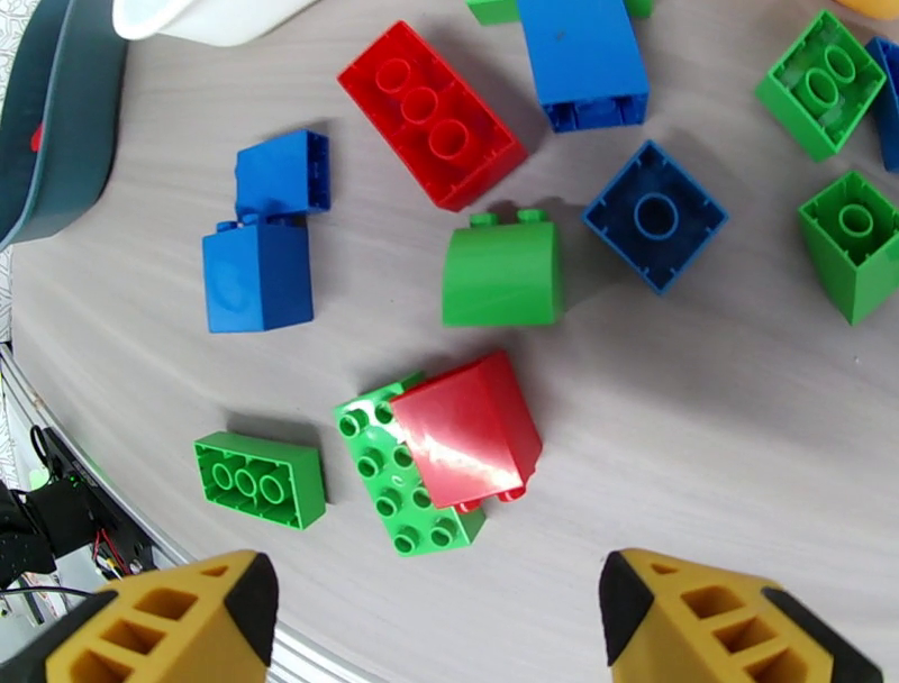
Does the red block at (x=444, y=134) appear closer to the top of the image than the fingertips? Yes.
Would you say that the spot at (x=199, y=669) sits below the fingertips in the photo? Yes.
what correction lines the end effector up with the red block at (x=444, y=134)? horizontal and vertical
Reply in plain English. Jog 0.1 inches to the left and 3.2 inches up.
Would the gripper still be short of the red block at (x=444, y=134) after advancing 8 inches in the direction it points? No.
